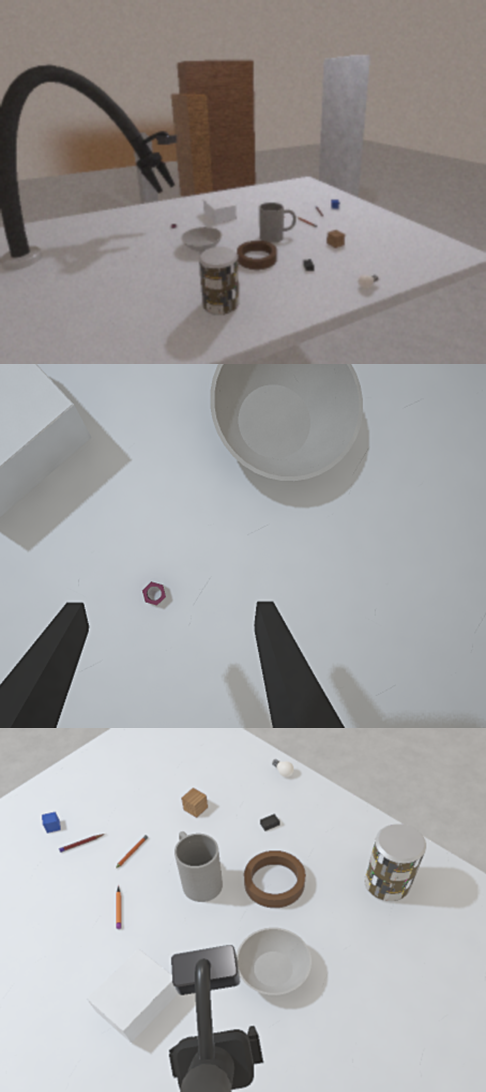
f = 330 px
<question>Along the viewing direction, how far away is the bowl @ (286, 402)? Report lengths in meters. Digits only.</question>
<answer>0.28</answer>
<question>How far is the surface at (329, 381) from me, looking through this camera? Report lengths in meters. Digits only.</question>
<answer>0.28</answer>
<question>What's the depth to the nut @ (153, 601)? Report lengths in meters. Digits only.</question>
<answer>0.24</answer>
<question>Estimate the distance that separates the nut @ (153, 601) and the surface at (401, 574). Report lengths in meters. Digits only.</question>
<answer>0.20</answer>
<question>Quick one: depth of the surface at (151, 394)? Report lengths in meters. Digits only.</question>
<answer>0.26</answer>
<question>Need depth of the surface at (379, 648) from the camera. Report lengths in meters. Digits only.</question>
<answer>0.29</answer>
<question>I want the one farther from the camera, the surface at (253, 643) or the surface at (476, 485).</question>
<answer>surface at (476, 485)</answer>
<question>the depth at the surface at (170, 439)? Report lengths in meters. Digits only.</question>
<answer>0.26</answer>
